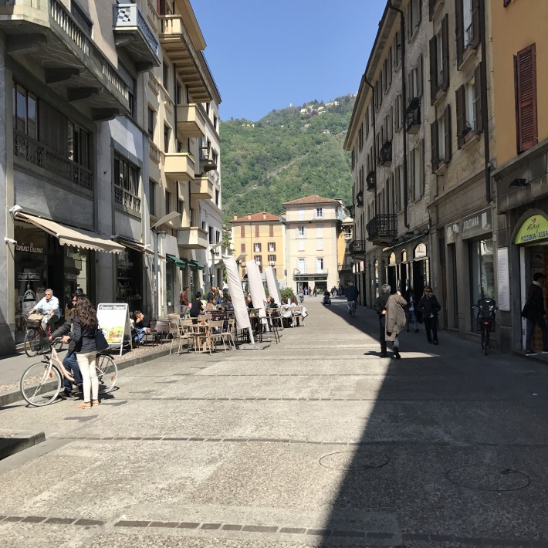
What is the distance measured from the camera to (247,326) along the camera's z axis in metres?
15.9

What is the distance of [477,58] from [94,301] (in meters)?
13.7

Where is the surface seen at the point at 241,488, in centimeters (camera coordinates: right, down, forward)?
(-26, 171, 442)

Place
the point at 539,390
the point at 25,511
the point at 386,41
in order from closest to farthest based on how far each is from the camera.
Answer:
1. the point at 25,511
2. the point at 539,390
3. the point at 386,41

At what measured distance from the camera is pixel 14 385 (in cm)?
906

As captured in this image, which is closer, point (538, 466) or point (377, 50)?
point (538, 466)

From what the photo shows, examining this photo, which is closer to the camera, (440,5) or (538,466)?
(538,466)

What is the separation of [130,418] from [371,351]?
8.23 m

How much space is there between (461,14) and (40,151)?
41.5 feet

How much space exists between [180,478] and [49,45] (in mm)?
11640

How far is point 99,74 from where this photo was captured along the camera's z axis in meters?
15.4

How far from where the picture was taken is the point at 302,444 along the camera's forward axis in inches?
223

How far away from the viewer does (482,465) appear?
16.1ft

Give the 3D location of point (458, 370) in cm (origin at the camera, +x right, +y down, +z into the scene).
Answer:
(359, 187, 1080)

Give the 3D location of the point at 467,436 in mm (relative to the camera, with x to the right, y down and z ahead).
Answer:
(2049, 1722, 5879)

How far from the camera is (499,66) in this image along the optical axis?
1333 centimetres

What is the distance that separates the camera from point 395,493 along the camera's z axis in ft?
14.0

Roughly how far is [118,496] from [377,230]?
2675cm

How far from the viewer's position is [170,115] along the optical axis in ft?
94.7

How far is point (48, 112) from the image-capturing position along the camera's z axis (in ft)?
49.5

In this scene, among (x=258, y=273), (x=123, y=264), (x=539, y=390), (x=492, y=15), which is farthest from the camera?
(x=123, y=264)

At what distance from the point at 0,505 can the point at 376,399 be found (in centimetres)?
519

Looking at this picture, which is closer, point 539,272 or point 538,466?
point 538,466
